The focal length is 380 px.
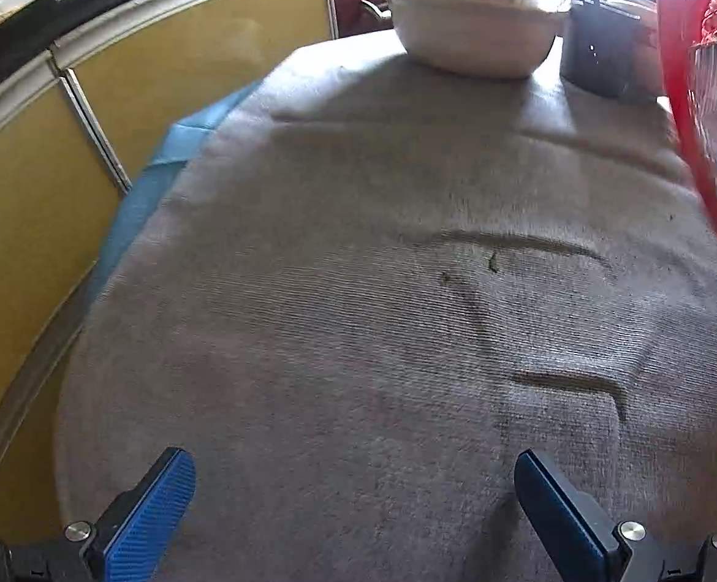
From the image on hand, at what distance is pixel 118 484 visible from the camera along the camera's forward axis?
114 millimetres

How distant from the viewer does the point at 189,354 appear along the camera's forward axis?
5.79 inches

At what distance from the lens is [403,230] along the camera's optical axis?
180 mm

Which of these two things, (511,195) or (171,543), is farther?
(511,195)

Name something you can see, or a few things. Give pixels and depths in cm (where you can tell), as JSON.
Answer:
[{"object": "dark container", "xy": [608, 52]}, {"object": "grey-clothed table", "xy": [353, 352], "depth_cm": 14.3}, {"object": "white lidded pot", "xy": [476, 15]}, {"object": "cloth", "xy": [493, 261], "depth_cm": 16.5}]

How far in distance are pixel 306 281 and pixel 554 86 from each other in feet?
1.07

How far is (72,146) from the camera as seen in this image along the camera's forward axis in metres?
0.26

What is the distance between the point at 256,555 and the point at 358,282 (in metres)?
0.12

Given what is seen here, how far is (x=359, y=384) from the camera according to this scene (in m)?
0.14

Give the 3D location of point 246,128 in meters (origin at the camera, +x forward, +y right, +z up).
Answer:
(0.253, -0.081, 0.123)

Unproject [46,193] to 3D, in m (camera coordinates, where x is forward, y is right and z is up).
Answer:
(0.250, -0.283, 0.103)

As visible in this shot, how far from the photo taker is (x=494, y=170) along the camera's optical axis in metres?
0.21

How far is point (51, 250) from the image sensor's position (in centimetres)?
27.4

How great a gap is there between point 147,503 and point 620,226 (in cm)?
24.9

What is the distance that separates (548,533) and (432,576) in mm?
42

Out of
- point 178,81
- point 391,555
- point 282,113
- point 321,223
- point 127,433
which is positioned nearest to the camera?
point 391,555

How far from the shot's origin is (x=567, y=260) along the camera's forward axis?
6.48 inches

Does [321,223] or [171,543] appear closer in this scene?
[171,543]
